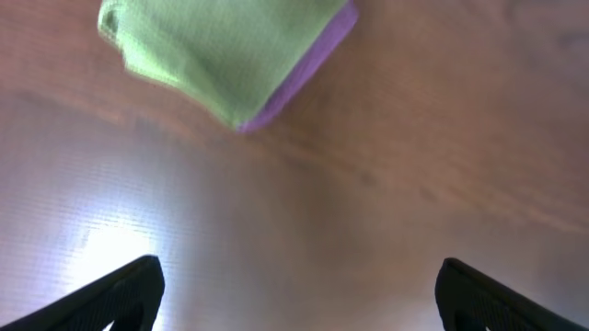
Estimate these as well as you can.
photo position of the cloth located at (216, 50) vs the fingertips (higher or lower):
Higher.
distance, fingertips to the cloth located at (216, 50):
0.163m.
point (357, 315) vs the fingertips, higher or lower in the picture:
Lower.
